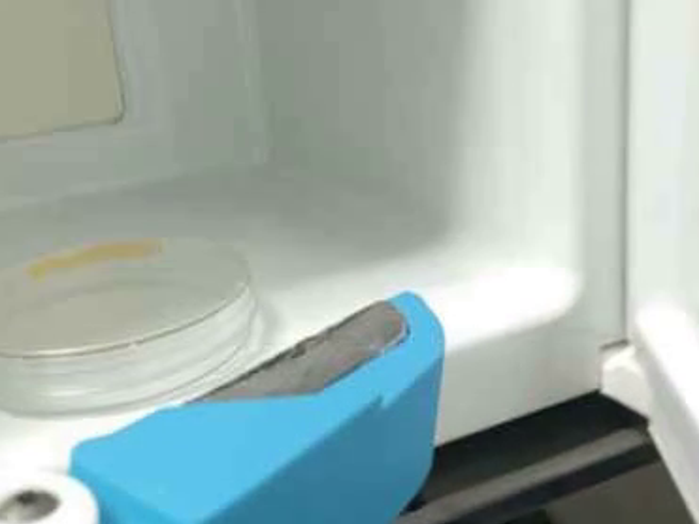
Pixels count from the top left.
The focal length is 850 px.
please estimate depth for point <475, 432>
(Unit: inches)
11.0
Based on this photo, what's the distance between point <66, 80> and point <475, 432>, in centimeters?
30.3
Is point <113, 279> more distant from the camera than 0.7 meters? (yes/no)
No.
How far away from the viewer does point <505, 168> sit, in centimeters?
30.1
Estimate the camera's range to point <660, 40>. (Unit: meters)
0.238
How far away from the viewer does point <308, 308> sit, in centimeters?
29.5
